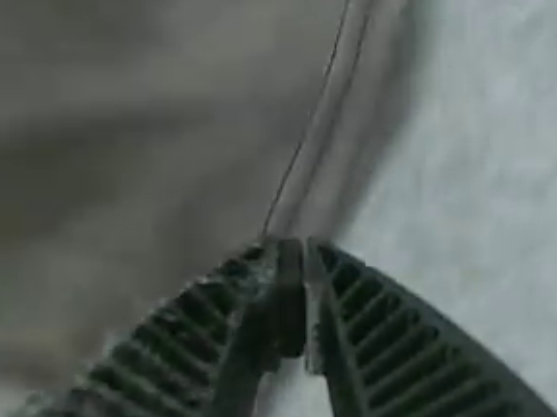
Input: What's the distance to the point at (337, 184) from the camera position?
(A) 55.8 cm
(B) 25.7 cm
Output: (B) 25.7 cm
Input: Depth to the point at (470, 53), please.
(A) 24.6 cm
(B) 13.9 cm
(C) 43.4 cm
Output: (A) 24.6 cm
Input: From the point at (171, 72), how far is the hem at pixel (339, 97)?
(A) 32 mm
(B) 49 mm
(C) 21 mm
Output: (B) 49 mm
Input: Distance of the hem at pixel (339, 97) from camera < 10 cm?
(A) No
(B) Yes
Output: (A) No
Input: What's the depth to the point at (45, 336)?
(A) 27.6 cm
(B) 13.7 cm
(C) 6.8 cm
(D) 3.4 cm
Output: (A) 27.6 cm
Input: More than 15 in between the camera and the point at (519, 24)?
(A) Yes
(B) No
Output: (B) No
